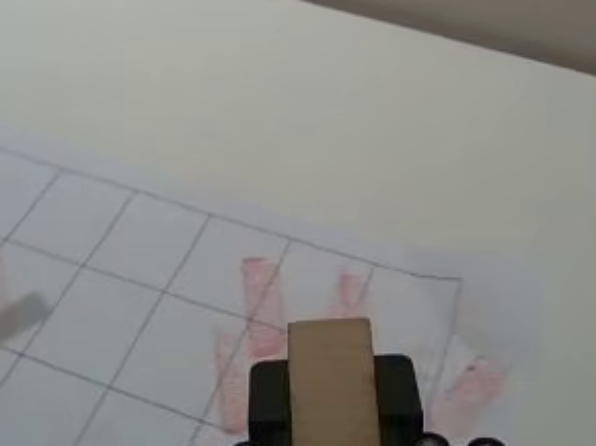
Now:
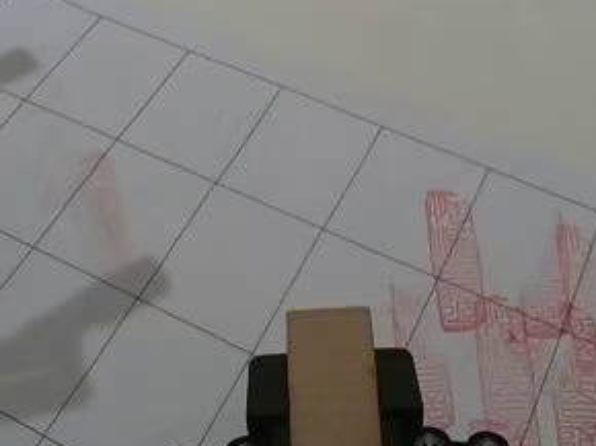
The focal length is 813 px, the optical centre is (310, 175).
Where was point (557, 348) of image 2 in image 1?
hidden
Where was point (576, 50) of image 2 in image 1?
[348, 149]
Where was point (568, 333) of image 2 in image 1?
hidden
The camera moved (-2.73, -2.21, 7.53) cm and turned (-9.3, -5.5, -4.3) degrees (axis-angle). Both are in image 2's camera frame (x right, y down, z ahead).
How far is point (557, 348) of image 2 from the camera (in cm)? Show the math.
In image 1: hidden, so can't triangulate
Depth ≈ 19.4 cm
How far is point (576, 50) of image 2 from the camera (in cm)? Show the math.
In image 1: (348, 149)
Lens distortion: small
Without the rotation = (348, 149) rotated by (9.3, 5.5, 4.3) degrees = (435, 20)
Disparity in x = 435 - 576 = -141 px
Pixels from centre = 435 - 310 = 125 px
Depth = (focal length · move right - pixels from centre · move ahead) / disparity = (813 · (-2.73) - 125 · 7.53) / (-141) = (-2219.49 - 941.25) / (-141) = -3160.74 / (-141) = 22.4 cm
